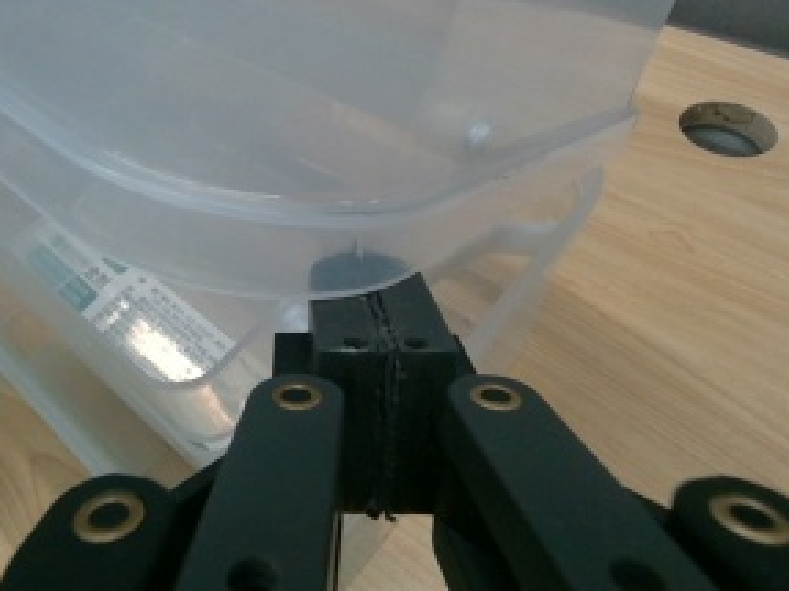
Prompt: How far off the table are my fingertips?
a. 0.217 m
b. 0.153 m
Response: b

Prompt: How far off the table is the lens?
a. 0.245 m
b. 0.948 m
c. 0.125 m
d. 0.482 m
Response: a

